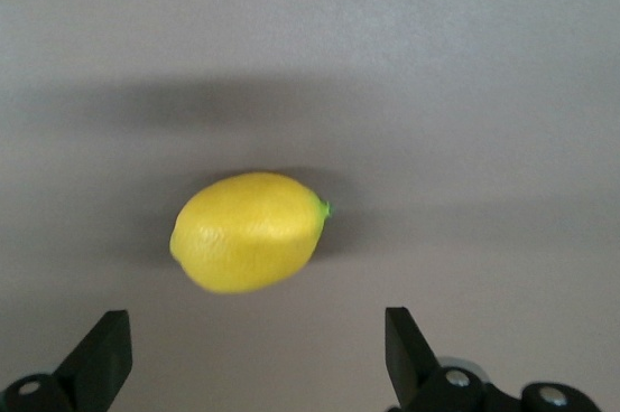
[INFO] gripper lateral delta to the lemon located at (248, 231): left: 0.9 centimetres
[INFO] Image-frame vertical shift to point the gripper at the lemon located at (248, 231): up
